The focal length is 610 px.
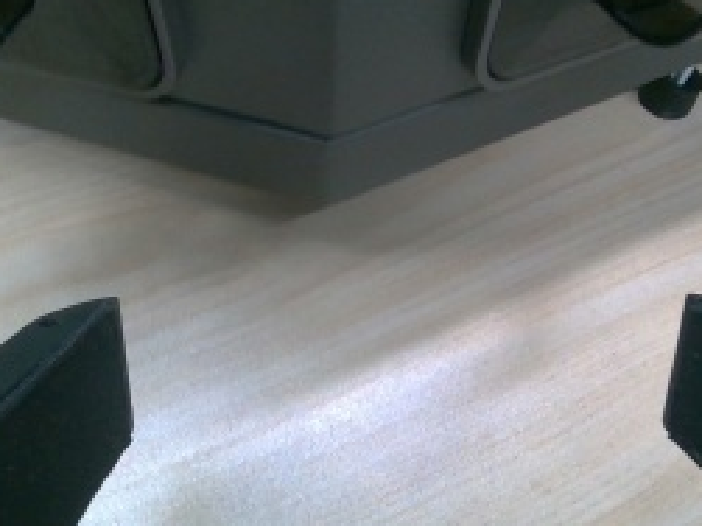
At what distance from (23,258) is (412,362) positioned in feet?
0.272

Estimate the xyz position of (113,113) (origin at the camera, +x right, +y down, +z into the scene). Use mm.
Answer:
(-44, -28, 113)

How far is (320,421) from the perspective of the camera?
0.113 meters

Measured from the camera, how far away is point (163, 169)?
0.140 meters

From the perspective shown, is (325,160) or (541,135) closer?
(325,160)

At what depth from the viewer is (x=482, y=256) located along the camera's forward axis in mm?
135

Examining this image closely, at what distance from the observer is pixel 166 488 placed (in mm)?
104

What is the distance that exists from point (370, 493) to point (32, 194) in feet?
0.317

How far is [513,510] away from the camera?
10.7cm

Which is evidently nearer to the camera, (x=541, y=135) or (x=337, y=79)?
(x=337, y=79)

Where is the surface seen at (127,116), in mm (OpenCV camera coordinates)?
(-41, -27, 112)

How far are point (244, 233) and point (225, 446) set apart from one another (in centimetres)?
4.6

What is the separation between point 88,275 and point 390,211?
0.066 metres

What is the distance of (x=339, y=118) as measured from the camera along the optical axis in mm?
99

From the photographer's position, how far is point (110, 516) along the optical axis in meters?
0.100

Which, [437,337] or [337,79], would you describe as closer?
[337,79]

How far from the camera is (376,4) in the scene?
0.279ft

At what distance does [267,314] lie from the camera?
0.404 ft

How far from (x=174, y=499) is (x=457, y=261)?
74mm

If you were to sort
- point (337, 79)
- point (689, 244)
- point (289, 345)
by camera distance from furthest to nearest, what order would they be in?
point (689, 244), point (289, 345), point (337, 79)

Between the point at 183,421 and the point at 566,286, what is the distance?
0.085 m

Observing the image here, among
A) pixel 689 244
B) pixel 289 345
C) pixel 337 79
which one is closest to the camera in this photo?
pixel 337 79

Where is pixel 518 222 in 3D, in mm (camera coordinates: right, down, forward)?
(38, -9, 141)
